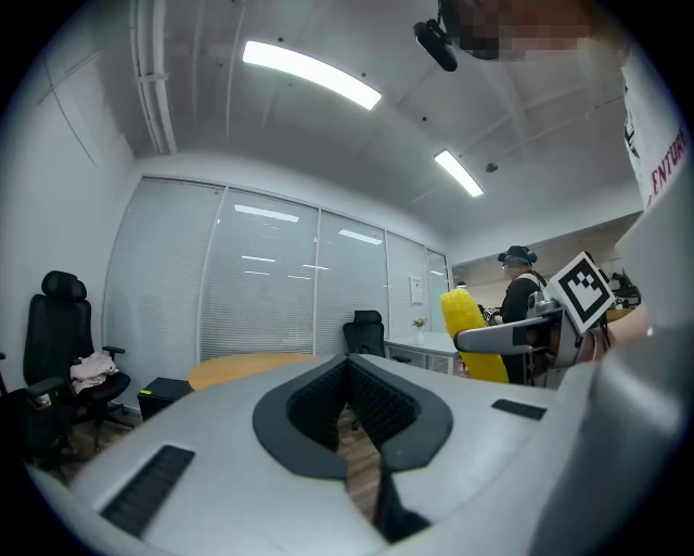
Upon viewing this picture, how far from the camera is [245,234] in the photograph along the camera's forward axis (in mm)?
1476

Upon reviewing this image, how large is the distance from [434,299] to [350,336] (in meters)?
2.08

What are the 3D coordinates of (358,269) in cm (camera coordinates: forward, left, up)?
(209.6, -15.6, 8.0)

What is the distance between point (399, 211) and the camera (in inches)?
113.95

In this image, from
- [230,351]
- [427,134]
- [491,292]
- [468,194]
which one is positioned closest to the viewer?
[230,351]

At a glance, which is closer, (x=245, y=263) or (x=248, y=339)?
(x=248, y=339)

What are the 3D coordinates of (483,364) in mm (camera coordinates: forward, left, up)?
(148, -163, -106)

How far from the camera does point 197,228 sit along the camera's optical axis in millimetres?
1231

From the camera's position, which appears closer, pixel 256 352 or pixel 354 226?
pixel 256 352

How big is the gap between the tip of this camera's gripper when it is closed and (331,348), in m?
1.75

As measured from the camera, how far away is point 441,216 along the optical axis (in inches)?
147.72

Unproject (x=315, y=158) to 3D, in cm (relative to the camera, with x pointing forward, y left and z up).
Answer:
(213.5, 47.1, 178.2)

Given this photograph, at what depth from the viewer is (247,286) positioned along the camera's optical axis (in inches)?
55.43

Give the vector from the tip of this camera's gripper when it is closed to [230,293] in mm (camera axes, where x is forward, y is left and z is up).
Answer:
(1205, 1069, -109)

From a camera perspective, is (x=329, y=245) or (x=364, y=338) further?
(x=329, y=245)

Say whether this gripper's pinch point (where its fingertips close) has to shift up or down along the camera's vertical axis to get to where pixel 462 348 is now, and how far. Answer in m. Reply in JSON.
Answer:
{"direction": "down", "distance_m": 0.031}

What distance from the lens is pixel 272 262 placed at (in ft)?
5.16

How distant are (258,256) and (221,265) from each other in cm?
36.3

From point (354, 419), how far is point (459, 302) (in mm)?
1743

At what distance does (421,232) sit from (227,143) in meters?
3.59

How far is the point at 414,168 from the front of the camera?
2.63 meters

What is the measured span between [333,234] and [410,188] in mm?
2452

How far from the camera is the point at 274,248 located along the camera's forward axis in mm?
1609

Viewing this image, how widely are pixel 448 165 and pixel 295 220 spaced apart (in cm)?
207.8

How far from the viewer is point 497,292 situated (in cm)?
397.3

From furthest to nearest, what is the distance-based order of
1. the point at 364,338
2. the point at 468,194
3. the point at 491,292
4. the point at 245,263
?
1. the point at 491,292
2. the point at 468,194
3. the point at 364,338
4. the point at 245,263

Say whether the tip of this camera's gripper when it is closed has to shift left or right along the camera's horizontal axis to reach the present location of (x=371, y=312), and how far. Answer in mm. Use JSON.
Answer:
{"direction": "right", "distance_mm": 284}
